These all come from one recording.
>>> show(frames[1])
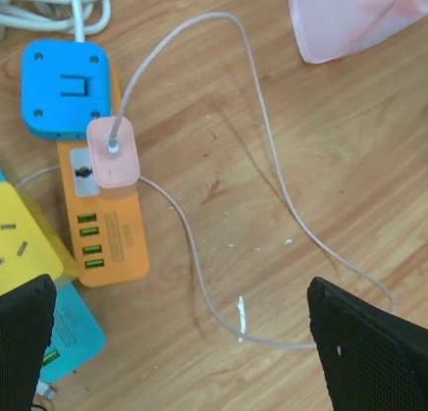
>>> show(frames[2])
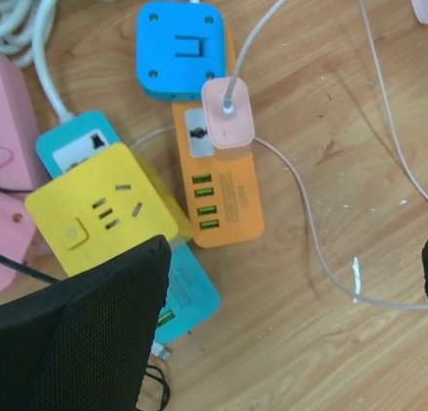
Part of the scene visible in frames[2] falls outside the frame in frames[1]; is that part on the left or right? left
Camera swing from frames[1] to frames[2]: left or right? left
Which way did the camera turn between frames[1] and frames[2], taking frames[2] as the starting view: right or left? right
